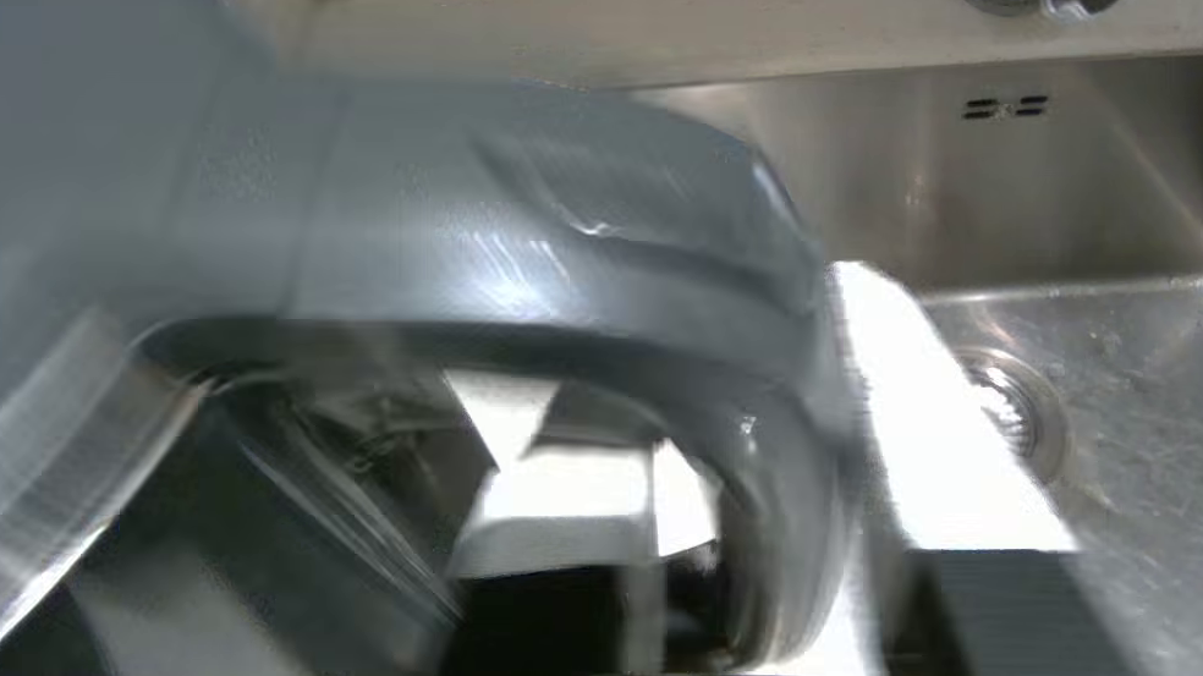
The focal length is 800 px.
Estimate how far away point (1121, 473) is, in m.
0.523
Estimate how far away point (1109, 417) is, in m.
0.545
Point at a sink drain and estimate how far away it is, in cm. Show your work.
Pixel: (1017, 400)
Edge pixels: (981, 348), (1061, 461)
Size in pixels = sqrt((1061 - 981)^2 + (461 - 348)^2) = 138 px
True size: about 9.3 cm
Depth = focal length * true size / size in pixels = 800 * 9.3 / 138 = 53.9 cm
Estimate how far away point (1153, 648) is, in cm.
46.4
